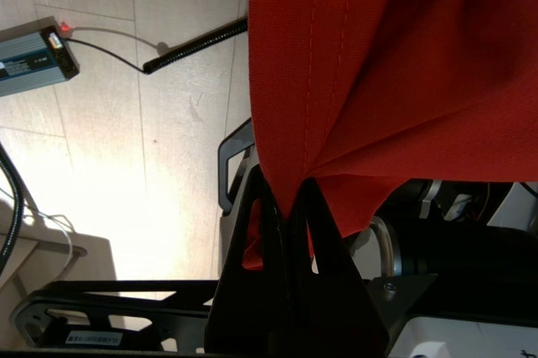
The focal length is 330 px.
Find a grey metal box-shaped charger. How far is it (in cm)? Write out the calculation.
Pixel: (15, 63)
Endpoints: (8, 40), (23, 91)
Size in pixels = √((23 − 8)² + (91 − 40)²) = 53 px
Real size ≈ 11.7 cm
Depth = focal length × real size ÷ size in pixels = 330 × 11.7 ÷ 53 = 72.8 cm
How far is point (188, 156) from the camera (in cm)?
85.5
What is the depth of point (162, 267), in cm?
117.7
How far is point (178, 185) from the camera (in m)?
0.920
